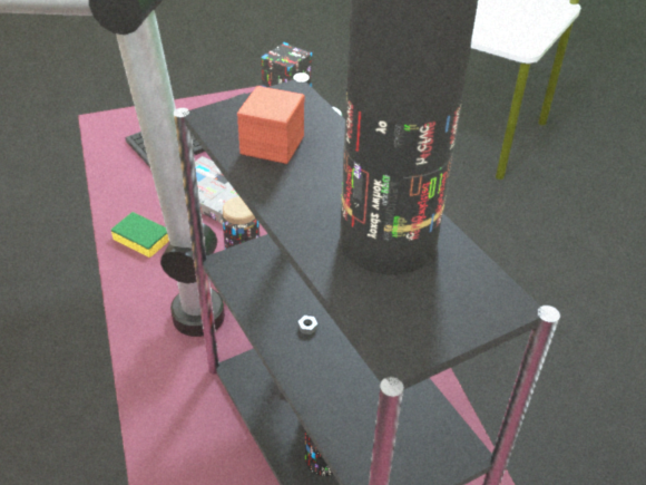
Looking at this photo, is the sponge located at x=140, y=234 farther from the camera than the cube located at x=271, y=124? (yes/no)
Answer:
Yes.
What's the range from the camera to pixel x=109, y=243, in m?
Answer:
Approx. 1.356 m.
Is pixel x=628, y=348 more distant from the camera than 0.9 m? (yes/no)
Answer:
Yes.
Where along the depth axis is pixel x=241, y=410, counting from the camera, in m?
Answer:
Approx. 1.087 m.
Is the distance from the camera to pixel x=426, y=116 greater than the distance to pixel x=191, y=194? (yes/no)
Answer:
No.
